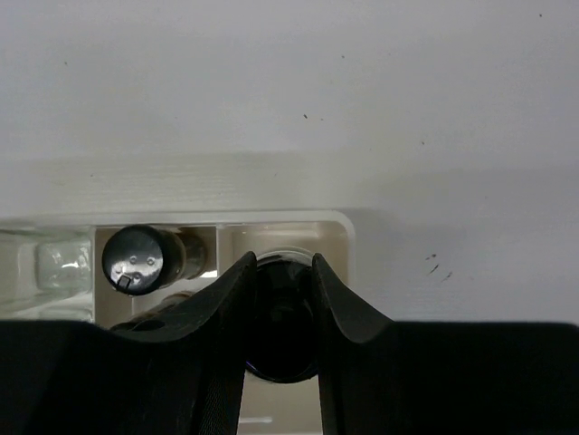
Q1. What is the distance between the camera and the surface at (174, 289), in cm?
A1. 30.6cm

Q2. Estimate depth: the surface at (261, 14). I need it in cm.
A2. 32.4cm

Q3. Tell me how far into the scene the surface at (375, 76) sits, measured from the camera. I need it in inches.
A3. 12.7in

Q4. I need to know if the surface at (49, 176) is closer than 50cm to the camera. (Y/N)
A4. Y

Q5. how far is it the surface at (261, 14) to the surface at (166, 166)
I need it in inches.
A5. 6.4in

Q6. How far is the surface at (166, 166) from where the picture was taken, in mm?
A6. 314mm

